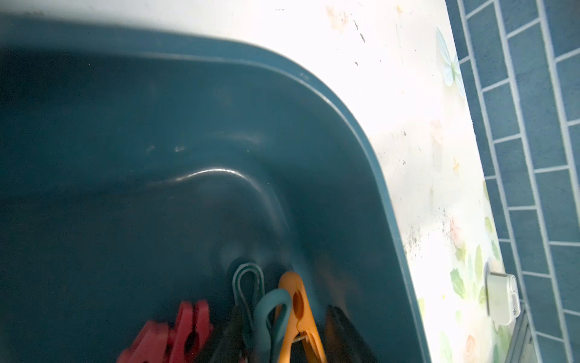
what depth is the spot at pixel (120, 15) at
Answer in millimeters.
94 millimeters
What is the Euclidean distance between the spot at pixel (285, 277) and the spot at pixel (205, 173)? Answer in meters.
0.064 meters
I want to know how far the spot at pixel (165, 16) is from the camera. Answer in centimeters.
10.3 centimeters
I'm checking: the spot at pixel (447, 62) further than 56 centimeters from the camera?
Nope
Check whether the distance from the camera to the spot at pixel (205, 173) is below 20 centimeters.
Yep
